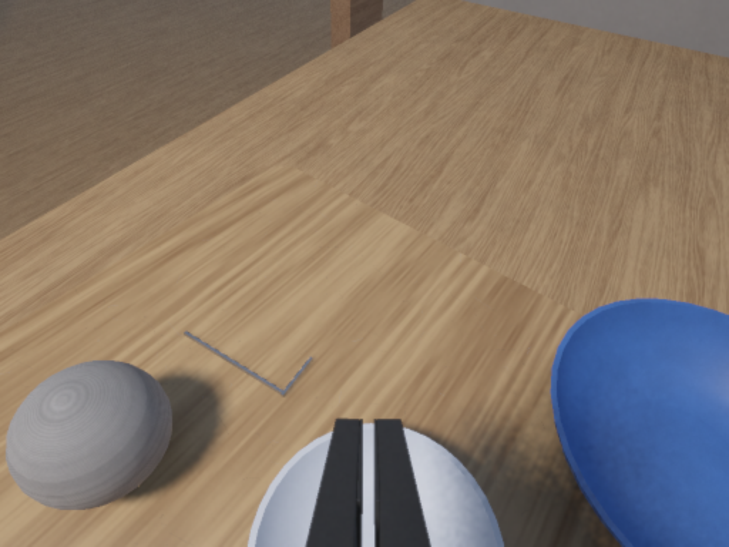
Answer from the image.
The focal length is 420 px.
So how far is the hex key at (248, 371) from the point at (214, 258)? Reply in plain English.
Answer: The actual distance between the hex key at (248, 371) and the point at (214, 258) is close to 4.2 inches.
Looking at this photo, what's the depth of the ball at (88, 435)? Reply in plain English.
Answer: The ball at (88, 435) is at a depth of 6.9 inches.
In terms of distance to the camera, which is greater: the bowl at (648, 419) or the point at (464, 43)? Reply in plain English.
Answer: In terms of distance to the camera, between the bowl at (648, 419) and the point at (464, 43) the larger belongs to the point at (464, 43).
